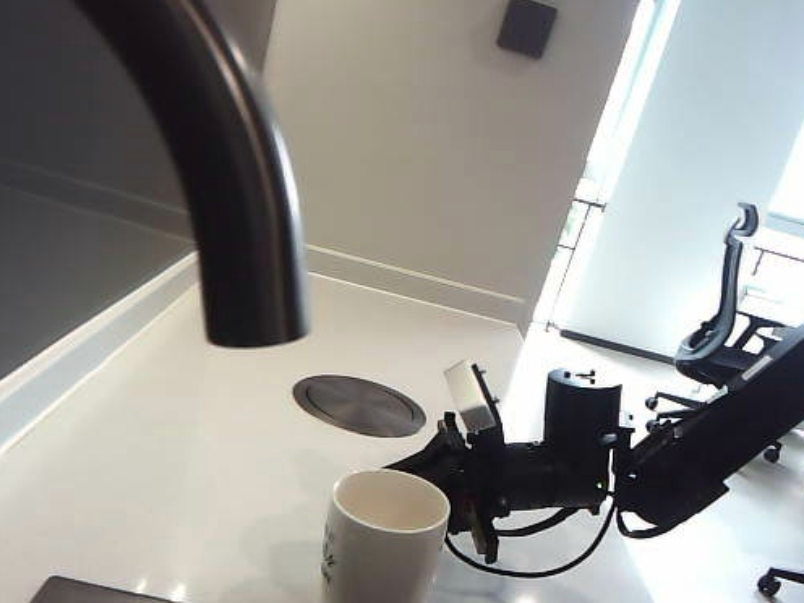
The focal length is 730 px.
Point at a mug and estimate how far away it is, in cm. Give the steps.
Pixel: (383, 548)
Endpoints: (322, 536), (434, 570)
Size in pixels = √((434 − 322)² + (570 − 536)²) = 117 px
True size ≈ 8.3 cm
Distance = focal length × true size / size in pixels = 730 × 8.3 / 117 = 51.8 cm
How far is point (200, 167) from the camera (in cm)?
14.7
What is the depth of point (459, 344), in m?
1.235
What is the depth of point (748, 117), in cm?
405.9
